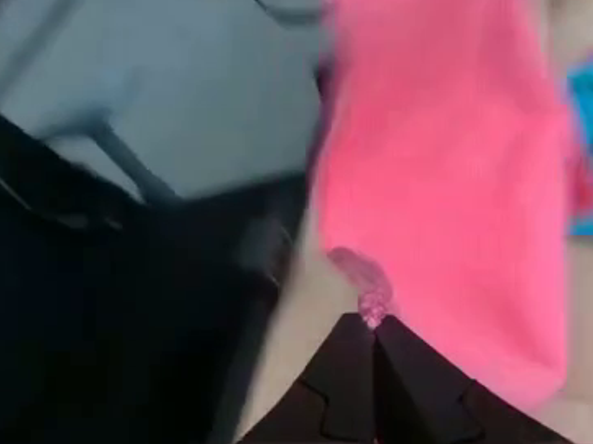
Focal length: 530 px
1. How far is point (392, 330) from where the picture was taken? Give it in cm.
9.6
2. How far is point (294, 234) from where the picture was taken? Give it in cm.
47.4
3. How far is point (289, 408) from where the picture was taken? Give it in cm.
6.6
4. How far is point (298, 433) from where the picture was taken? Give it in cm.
6.0
